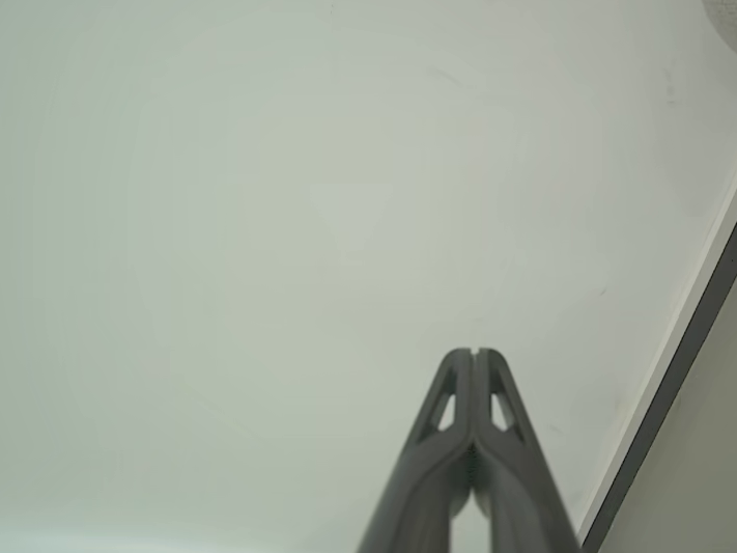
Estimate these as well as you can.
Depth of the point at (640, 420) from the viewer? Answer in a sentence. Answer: The point at (640, 420) sits about 802 mm away.
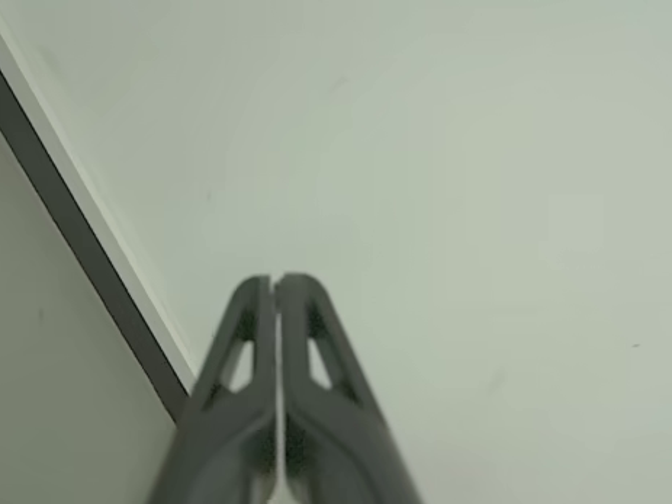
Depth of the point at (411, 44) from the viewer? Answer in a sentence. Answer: The point at (411, 44) sits about 695 mm away.
